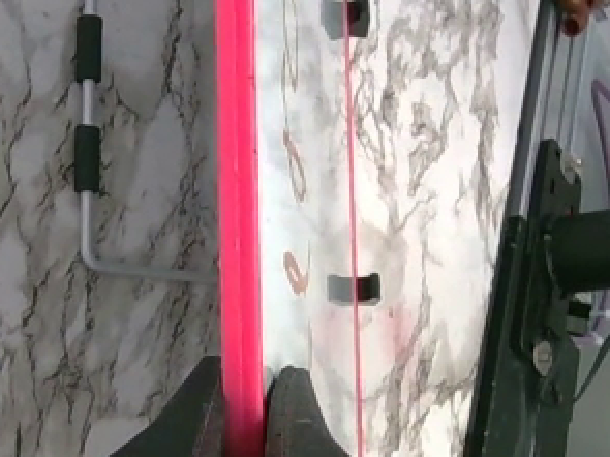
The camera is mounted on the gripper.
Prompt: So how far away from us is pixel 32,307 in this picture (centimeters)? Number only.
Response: 29.8

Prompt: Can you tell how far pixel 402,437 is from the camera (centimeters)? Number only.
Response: 47.2

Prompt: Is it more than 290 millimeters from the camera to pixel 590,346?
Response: Yes.

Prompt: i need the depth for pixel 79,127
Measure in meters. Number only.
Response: 0.324

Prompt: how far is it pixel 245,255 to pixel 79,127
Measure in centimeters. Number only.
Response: 22.1

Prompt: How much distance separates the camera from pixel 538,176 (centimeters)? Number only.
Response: 66.2

